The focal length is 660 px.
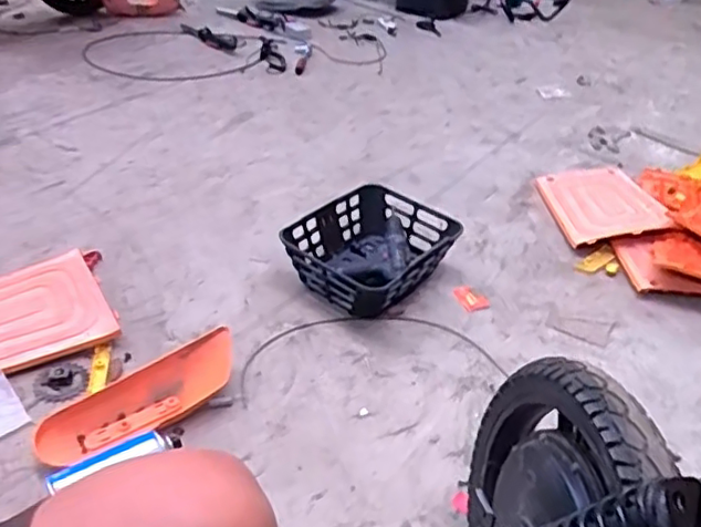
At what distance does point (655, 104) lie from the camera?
2651 mm

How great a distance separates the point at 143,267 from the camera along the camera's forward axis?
1.377 m

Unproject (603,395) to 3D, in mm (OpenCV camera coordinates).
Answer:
(251, 131, 657)

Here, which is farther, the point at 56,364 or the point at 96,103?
the point at 96,103

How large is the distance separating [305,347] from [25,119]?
3.977ft

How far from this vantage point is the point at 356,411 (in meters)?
1.157

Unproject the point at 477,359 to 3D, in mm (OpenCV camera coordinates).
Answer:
(246, 186, 1281)

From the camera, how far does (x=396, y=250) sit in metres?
1.451

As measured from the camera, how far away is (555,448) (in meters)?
0.718

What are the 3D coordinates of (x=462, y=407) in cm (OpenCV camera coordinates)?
(20.0, 25.7, 117.4)

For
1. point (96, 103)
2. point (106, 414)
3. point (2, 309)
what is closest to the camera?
point (106, 414)

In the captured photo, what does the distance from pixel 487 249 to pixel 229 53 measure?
5.056 feet

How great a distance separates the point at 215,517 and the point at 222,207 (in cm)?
134.3

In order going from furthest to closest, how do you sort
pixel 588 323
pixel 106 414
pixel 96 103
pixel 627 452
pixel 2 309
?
pixel 96 103 > pixel 588 323 > pixel 2 309 > pixel 106 414 > pixel 627 452

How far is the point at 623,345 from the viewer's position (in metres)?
1.354

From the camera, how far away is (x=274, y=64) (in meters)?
2.620

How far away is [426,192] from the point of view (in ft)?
6.156

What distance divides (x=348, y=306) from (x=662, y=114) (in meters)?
1.867

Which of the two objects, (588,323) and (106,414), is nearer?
(106,414)

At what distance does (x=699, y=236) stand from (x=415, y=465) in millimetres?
1017

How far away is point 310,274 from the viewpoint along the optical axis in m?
1.421

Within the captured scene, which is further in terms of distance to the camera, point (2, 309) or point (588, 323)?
point (588, 323)

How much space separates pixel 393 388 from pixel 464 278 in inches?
16.45
